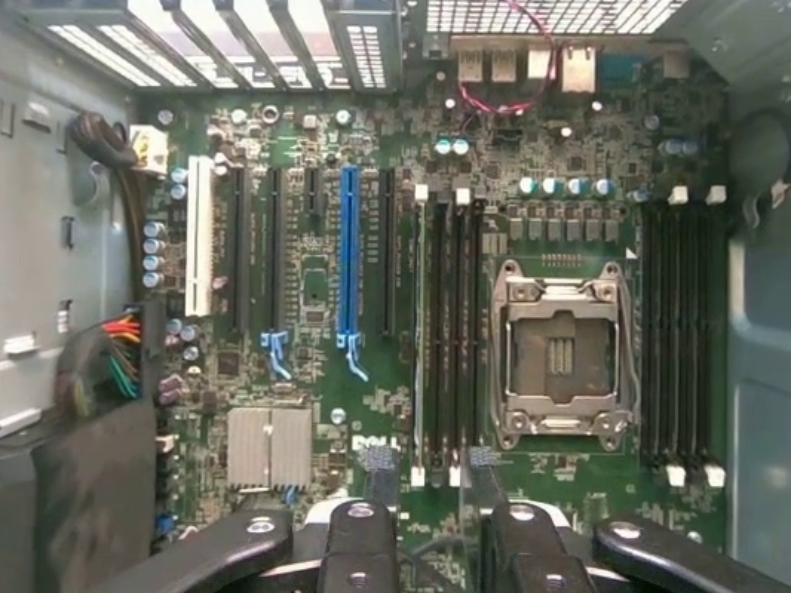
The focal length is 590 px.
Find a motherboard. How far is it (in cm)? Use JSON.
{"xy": [408, 272], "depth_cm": 32.5}
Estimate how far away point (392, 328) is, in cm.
31.8
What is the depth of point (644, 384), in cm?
31.7
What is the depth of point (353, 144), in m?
0.33
